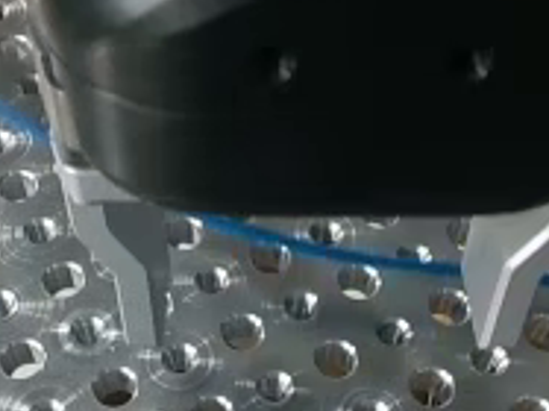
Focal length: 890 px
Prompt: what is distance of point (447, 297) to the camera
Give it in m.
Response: 0.192 metres

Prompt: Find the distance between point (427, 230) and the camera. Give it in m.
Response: 0.201 metres

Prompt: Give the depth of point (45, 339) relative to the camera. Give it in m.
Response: 0.181 metres

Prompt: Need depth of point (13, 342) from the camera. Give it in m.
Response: 0.180 metres

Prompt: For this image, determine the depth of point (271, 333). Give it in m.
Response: 0.184 metres

